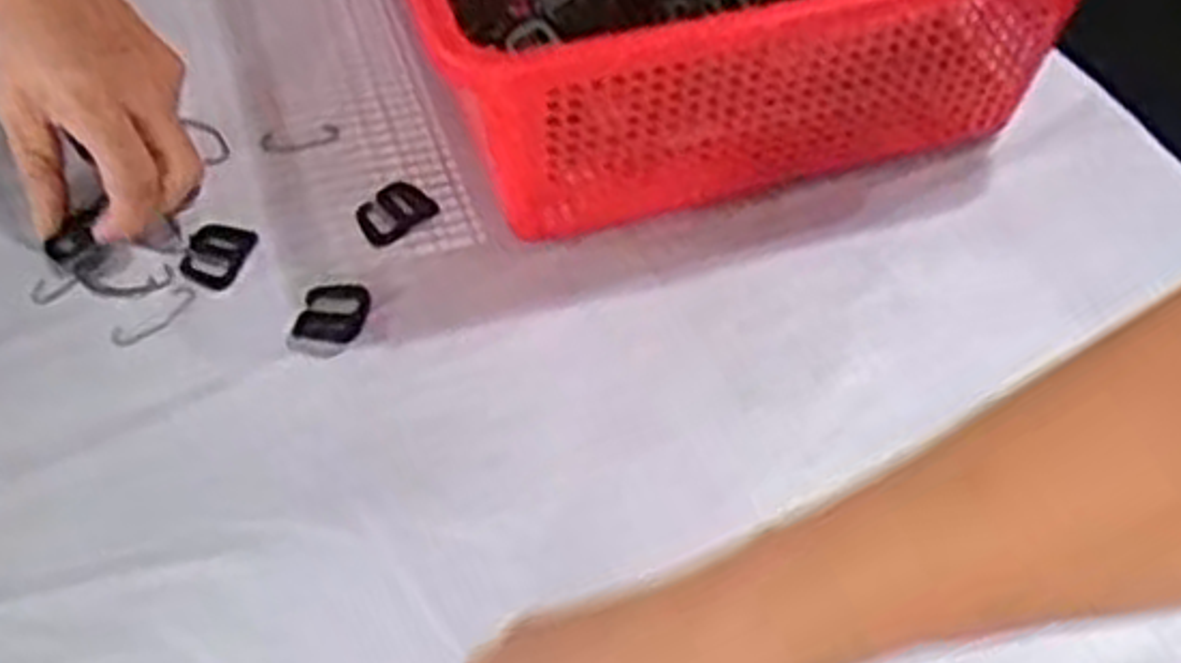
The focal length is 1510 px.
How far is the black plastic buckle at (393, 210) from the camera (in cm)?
62.5
